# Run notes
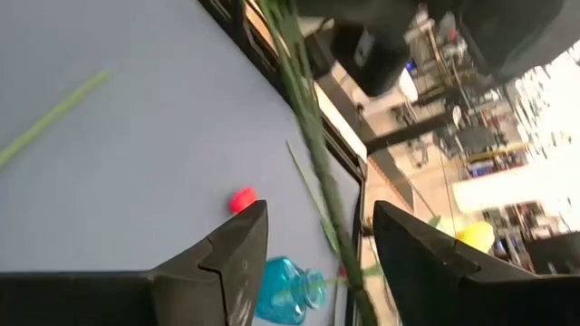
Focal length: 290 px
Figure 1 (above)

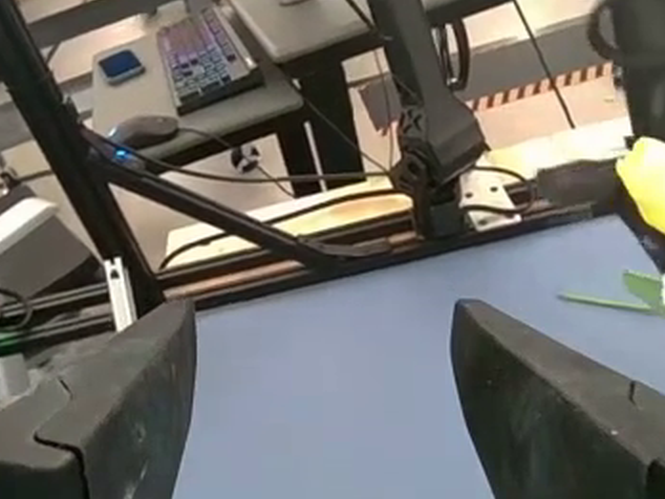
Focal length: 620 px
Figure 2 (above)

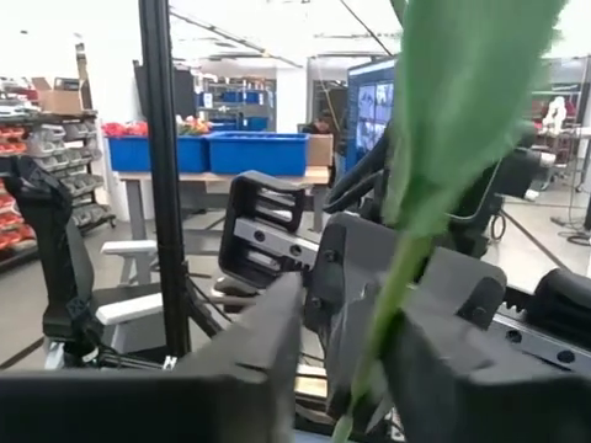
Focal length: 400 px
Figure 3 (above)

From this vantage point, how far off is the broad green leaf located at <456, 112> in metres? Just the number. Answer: 0.075
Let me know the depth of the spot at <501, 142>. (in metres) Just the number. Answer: 0.076
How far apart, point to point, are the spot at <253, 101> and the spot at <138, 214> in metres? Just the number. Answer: 2.681
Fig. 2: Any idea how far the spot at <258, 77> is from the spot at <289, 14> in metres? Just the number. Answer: 0.131
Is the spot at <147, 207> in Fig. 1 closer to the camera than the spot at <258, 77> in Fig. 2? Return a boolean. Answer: True
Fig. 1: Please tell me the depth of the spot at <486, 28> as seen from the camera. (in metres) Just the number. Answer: 0.162
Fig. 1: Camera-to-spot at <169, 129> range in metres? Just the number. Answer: 0.412
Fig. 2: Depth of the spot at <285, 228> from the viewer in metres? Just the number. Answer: 0.812
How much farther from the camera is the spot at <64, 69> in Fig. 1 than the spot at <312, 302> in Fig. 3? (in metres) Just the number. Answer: 0.135
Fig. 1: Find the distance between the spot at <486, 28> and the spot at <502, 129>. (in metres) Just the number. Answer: 4.470
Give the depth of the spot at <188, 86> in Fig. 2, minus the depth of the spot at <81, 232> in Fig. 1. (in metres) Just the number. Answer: 0.755
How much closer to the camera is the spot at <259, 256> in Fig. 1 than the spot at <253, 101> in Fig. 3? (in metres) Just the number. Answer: 4.624
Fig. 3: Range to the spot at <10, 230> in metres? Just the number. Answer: 3.407
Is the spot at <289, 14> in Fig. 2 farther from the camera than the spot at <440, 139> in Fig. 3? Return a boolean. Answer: True
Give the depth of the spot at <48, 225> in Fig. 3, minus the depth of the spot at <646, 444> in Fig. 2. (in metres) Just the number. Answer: 0.629
